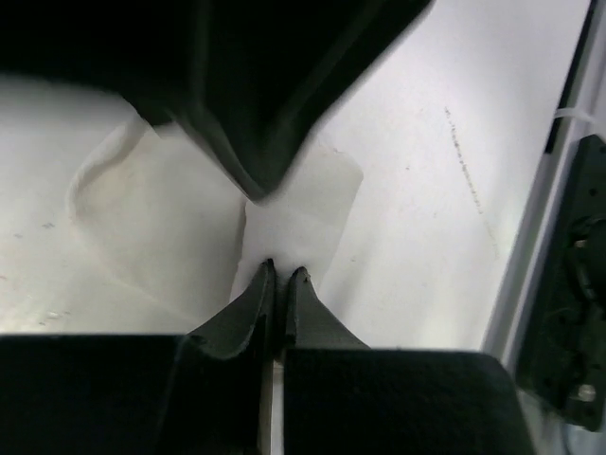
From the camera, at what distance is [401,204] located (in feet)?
0.682

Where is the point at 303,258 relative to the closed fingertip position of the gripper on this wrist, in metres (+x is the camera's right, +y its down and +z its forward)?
(0.007, -0.004, 0.027)

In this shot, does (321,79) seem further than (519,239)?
No

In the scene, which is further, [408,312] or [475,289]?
[475,289]

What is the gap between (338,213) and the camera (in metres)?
0.189

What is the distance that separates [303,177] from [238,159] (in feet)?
0.348

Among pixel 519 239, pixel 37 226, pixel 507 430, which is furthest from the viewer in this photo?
pixel 519 239

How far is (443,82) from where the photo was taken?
9.35 inches

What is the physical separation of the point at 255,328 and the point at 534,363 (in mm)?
204

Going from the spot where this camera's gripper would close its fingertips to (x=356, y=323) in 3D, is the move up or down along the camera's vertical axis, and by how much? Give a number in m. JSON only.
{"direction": "down", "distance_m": 0.029}

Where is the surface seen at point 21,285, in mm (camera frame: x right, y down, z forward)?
(-102, 20, 134)

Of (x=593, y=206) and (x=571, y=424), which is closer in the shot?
(x=571, y=424)

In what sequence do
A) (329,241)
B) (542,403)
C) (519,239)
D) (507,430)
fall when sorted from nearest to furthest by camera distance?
(507,430) < (329,241) < (542,403) < (519,239)

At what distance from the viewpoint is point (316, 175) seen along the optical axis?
7.37 inches

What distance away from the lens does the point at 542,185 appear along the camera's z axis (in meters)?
0.261

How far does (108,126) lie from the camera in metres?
0.154

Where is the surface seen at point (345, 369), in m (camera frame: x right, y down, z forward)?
(0.004, 0.012, 0.032)

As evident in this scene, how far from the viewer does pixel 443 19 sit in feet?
0.812

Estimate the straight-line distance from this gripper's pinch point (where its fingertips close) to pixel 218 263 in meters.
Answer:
0.034

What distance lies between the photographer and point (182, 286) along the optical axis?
0.155 meters

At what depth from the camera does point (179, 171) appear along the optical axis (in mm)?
163

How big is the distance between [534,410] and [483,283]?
80mm

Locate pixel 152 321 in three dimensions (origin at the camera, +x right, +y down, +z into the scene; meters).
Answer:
(-0.060, 0.037, 0.149)

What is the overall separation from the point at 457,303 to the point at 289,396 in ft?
0.669

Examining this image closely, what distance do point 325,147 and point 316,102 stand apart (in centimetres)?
10.3

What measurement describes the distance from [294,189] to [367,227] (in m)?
0.045

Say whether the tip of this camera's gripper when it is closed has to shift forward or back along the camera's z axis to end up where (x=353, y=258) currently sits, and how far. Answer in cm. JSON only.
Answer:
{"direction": "forward", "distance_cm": 4.1}
